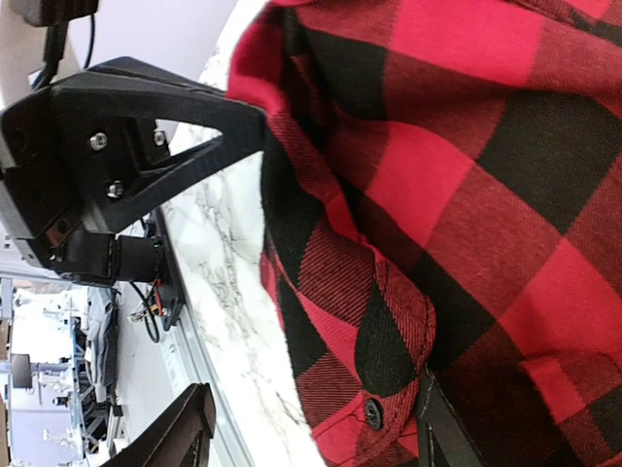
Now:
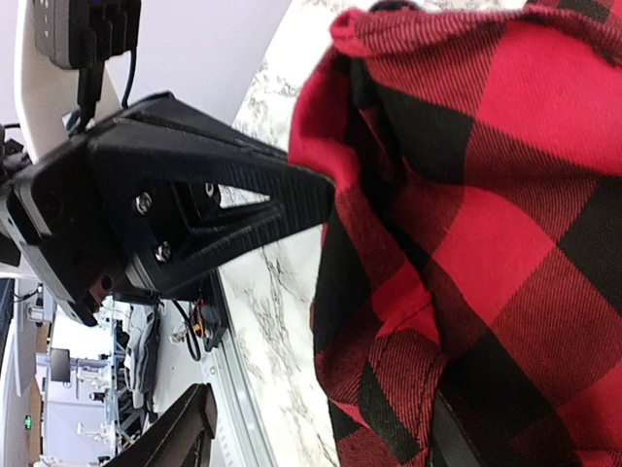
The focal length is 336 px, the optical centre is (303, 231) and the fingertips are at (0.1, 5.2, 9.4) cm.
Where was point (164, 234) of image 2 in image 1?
[117, 174]
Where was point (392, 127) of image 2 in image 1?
[321, 70]
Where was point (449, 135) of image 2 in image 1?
[367, 67]
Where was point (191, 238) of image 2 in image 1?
[141, 180]
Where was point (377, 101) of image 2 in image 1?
[307, 47]
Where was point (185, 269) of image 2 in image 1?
[135, 205]
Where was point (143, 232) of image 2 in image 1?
[97, 171]
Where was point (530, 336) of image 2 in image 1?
[462, 249]
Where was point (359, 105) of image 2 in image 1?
[291, 53]
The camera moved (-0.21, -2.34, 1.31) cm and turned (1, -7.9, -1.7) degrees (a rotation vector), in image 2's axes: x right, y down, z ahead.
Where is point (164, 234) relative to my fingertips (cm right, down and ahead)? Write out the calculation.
Same point in image 1: (117, 174)
Lens distortion: too large to triangulate
Estimated depth: about 11.5 cm
Right of the camera: about -5.0 cm
Down from the camera: about 0.1 cm
From the fingertips = (right, down, depth) - fingertips = (-5.0, 0.1, 11.5) - (0.1, 5.2, 9.4) = (-5.1, -5.1, 2.1) cm
Would the fingertips close on that exact spot? no
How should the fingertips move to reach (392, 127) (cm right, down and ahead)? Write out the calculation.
Same point in image 1: (321, 70)
Lens distortion: too large to triangulate
Estimated depth: about 10.0 cm
Right of the camera: about 2.8 cm
Down from the camera: about -3.2 cm
From the fingertips = (right, down, depth) - fingertips = (2.8, -3.2, 10.0) - (0.1, 5.2, 9.4) = (2.7, -8.4, 0.6) cm
Would the fingertips close on that exact spot? no
